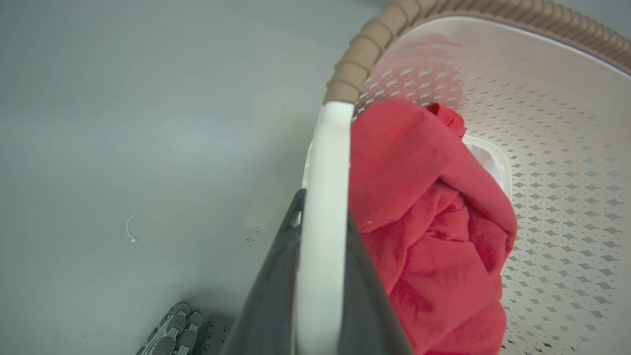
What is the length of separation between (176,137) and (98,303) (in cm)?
16.7

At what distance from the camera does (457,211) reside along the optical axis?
150mm

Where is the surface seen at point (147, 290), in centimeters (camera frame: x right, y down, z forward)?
(-15.3, 9.2, 21.4)

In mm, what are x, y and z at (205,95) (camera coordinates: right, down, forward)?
(-101, -85, 217)

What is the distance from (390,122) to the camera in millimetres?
137

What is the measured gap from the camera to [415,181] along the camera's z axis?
0.125m

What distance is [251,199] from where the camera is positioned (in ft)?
0.734

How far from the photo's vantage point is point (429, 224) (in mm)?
138

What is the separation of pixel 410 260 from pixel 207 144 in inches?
7.47

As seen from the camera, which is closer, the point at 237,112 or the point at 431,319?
the point at 431,319

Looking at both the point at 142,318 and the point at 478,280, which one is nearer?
the point at 478,280

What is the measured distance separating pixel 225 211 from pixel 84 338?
175 mm

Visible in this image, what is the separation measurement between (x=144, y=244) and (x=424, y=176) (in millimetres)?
235

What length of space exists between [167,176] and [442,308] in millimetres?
232

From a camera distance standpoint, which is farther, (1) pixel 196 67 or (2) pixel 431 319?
(1) pixel 196 67

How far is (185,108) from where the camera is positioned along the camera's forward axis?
214 millimetres

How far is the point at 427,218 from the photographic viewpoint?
13.7 cm

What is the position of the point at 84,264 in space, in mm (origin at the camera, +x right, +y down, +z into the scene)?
(-207, 67, 205)

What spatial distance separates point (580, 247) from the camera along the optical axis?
0.676 ft

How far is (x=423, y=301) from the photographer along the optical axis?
13.5 cm

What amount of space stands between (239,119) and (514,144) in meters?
0.271
